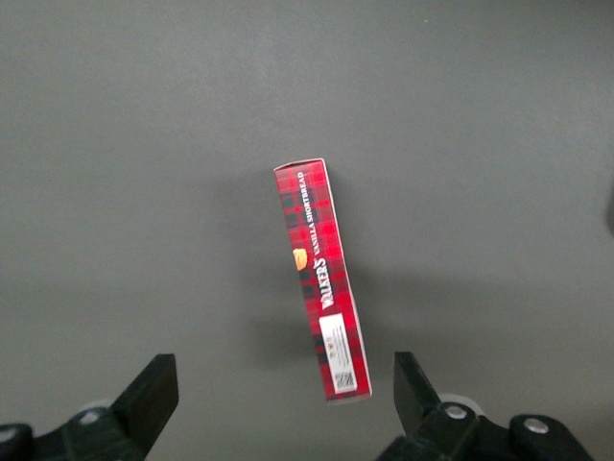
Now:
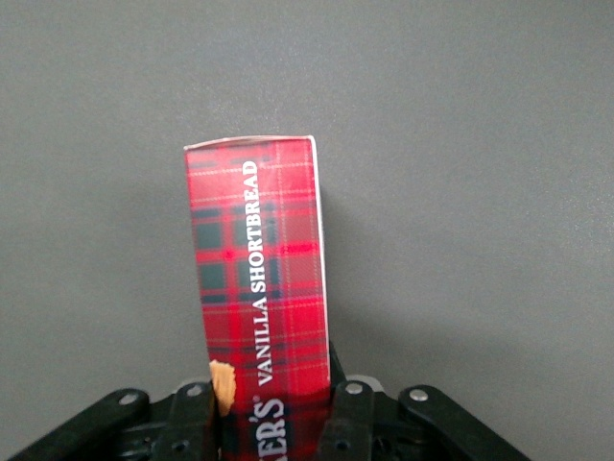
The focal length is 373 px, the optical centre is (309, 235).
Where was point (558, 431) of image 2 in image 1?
[461, 274]
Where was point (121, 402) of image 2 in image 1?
on the gripper
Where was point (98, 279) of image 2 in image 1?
[213, 230]
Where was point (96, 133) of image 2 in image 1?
[199, 151]
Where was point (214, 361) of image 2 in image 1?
[299, 246]
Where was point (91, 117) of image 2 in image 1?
[194, 142]
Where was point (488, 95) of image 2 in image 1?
[409, 101]
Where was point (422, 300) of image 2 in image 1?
[385, 217]
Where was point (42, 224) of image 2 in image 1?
[178, 204]
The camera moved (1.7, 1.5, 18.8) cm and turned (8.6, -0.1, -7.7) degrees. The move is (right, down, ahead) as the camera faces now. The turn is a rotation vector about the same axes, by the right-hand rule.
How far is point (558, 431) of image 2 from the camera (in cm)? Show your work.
In image 1: (461, 274)
Lens distortion: small
Corrected for the turn = (461, 274) rotated by (-8.6, 0.1, 7.7) degrees = (456, 353)
Parallax in x = 456 - 558 = -102 px
Pixels from centre = 456 - 309 = 147 px
Depth = (focal length * move right - pixels from centre * move ahead) / parallax = (373 * 1.7 - 147 * 18.8) / (-102) = (634.1 - 2763.6) / (-102) = -2129.5 / (-102) = 20.9 cm
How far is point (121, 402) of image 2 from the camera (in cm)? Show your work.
In image 1: it moves with the camera, so can't triangulate
Depth by eye ≈ 10.8 cm
